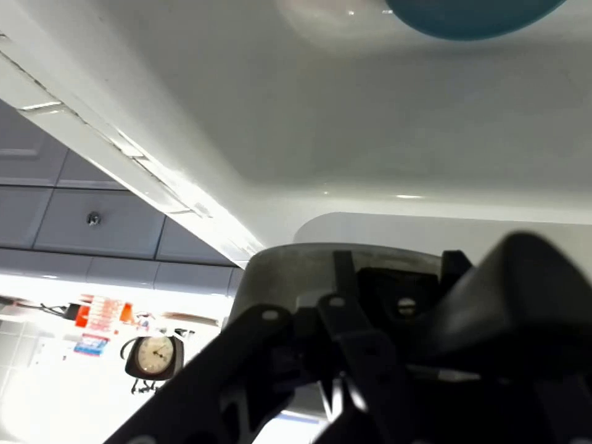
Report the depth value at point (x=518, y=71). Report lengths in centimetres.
Around 38.1 cm.
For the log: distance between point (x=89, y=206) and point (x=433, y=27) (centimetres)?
My estimate is 85.0 cm.
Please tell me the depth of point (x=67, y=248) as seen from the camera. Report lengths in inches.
About 38.4 in from the camera.
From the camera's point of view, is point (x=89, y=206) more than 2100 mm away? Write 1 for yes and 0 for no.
0
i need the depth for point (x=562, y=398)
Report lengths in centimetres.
I'd estimate 7.9 cm.
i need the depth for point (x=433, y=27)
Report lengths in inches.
Its depth is about 14.3 in.
